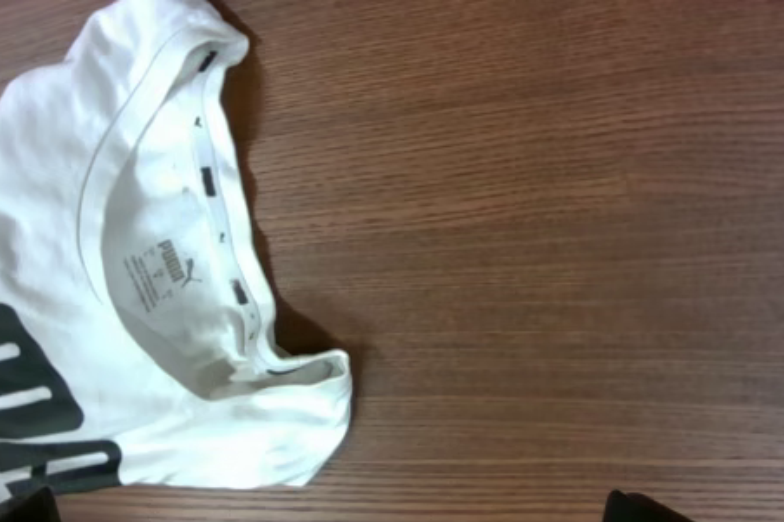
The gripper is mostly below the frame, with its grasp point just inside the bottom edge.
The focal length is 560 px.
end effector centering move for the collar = 4.1 in left / 1.2 in up.
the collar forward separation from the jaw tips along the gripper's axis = 7.4 in.
